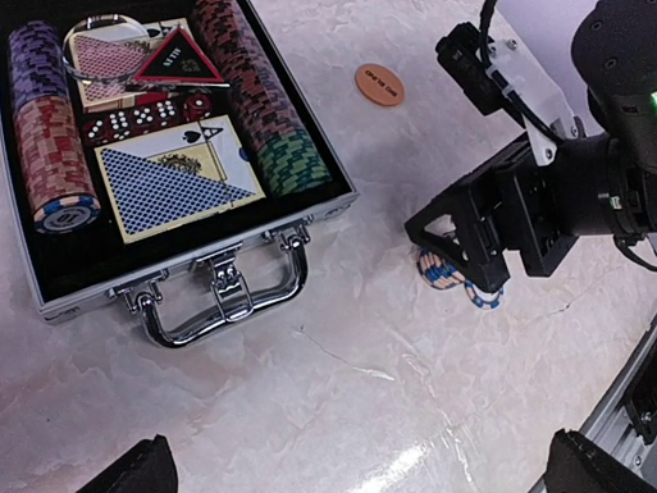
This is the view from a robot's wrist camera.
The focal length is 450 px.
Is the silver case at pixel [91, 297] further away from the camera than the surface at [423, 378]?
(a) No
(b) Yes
a
